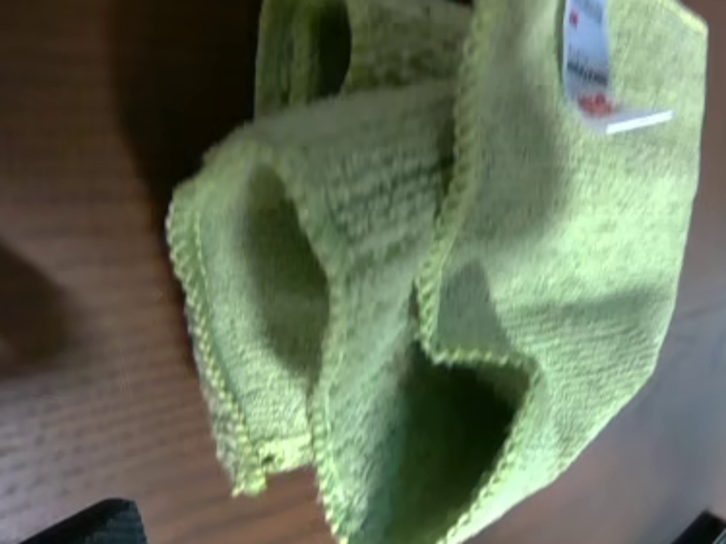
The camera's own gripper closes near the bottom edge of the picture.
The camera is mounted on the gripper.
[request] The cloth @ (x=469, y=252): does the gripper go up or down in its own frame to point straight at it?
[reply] Up.
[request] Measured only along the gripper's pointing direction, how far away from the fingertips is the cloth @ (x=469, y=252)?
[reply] 0.028 meters.
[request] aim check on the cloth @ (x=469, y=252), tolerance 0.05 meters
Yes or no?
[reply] Yes.
